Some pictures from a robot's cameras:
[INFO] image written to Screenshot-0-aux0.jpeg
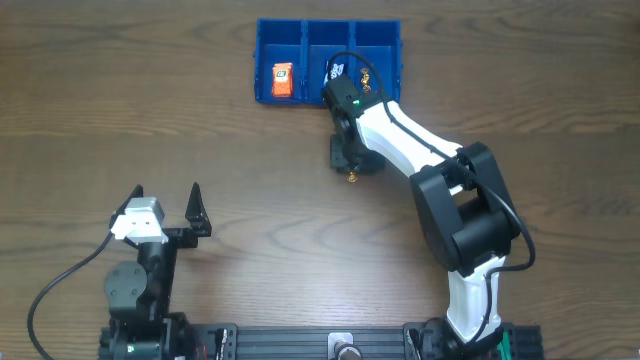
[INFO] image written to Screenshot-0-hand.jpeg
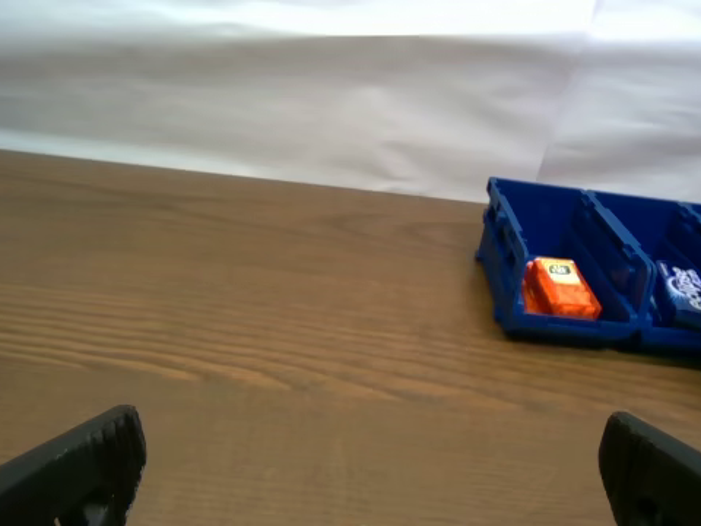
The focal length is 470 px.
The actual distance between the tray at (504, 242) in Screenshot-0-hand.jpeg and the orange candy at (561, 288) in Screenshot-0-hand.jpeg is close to 6.2 cm.
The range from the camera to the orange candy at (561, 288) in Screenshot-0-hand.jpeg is 37.1 cm.
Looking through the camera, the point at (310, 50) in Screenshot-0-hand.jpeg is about 53.7 cm away.
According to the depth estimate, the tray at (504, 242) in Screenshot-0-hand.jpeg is 40.6 cm from the camera.
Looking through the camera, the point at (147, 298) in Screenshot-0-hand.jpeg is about 38.6 cm away.
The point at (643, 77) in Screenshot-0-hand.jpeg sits 53.8 cm from the camera.
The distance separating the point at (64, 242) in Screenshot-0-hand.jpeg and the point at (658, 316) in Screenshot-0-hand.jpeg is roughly 52.6 cm.
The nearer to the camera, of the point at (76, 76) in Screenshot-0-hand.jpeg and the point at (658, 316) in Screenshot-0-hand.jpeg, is the point at (658, 316) in Screenshot-0-hand.jpeg.
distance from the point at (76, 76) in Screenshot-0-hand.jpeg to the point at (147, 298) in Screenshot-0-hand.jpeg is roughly 34.5 cm
